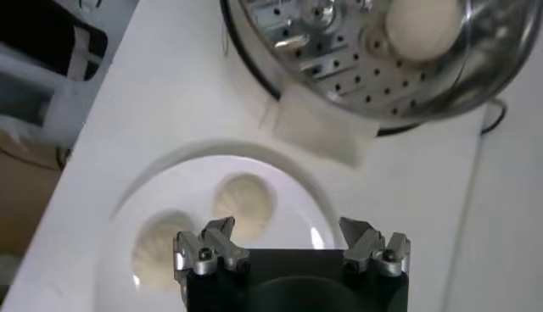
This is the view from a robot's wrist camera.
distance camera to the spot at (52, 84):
801 millimetres
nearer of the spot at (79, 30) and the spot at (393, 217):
the spot at (393, 217)
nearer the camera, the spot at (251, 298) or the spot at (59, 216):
the spot at (251, 298)
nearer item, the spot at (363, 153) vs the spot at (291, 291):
the spot at (291, 291)
